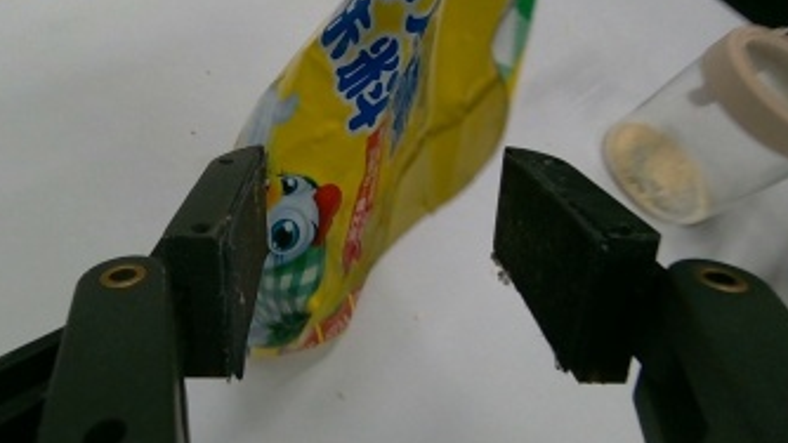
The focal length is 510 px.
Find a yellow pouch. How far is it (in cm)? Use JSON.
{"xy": [376, 123], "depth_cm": 13.2}
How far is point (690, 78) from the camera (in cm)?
27.7
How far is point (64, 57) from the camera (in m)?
0.247
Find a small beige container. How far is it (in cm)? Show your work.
Location: (730, 130)
Edge pixels: (692, 63), (754, 191)
Size in pixels = sqrt((754 - 692)**2 + (191 - 63)**2) = 142 px
Physical size ~ 7.6 cm
Distance from the camera = focal length * physical size / size in pixels = 510 * 7.6 / 142 = 27.3 cm
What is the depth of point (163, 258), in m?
0.074
